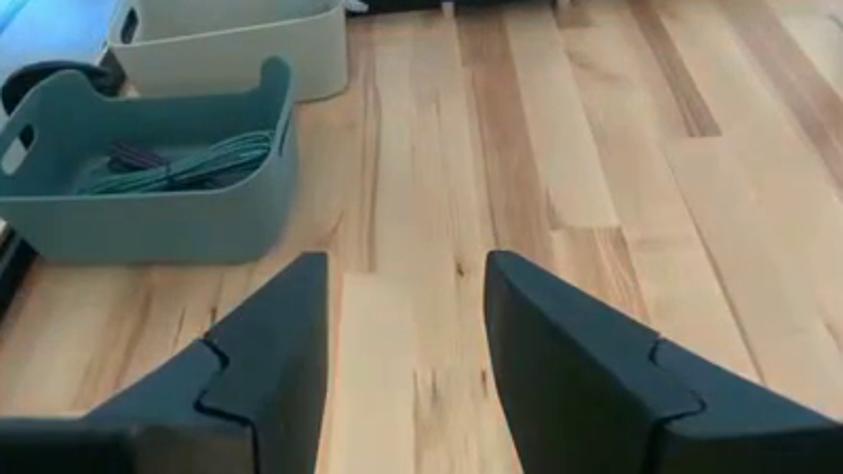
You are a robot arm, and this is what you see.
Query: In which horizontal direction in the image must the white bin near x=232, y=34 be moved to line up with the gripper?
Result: right
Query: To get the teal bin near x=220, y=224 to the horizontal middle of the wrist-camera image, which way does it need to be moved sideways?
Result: right
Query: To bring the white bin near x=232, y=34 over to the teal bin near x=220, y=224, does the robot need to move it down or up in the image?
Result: down
